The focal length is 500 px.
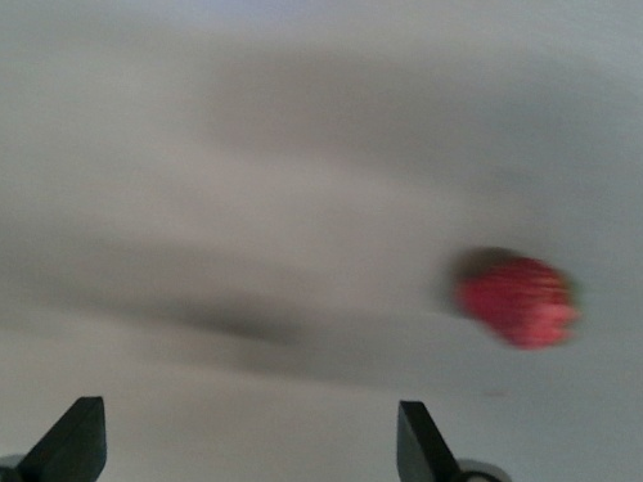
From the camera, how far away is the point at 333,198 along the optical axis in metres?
0.18

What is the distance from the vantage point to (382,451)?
0.24 metres

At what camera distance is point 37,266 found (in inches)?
7.34

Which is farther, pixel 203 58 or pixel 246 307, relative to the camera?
pixel 246 307

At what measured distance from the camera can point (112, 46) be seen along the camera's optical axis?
6.03 inches

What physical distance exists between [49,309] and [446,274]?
159 millimetres

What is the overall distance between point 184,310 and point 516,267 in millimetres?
126

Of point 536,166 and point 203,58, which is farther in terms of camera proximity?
point 536,166

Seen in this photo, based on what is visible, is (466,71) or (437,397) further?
(437,397)

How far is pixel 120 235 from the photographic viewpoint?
18.2cm

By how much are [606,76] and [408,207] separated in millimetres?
75

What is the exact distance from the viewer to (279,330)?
20.4 centimetres

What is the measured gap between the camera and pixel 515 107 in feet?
0.55

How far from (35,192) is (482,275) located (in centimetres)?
16.6

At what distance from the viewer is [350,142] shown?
0.17 m

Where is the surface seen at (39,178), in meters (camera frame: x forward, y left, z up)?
(0.171, 0.101, 0.023)

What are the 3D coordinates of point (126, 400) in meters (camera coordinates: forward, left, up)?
(0.217, 0.087, -0.071)

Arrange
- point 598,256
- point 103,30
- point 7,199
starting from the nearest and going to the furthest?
point 103,30 < point 7,199 < point 598,256

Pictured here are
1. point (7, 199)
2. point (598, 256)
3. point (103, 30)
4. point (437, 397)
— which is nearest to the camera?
point (103, 30)

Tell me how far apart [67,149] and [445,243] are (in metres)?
0.14

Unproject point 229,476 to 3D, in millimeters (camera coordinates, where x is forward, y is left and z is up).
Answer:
(240, 45, -114)

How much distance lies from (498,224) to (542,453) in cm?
12.3

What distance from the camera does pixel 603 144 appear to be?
0.17 meters
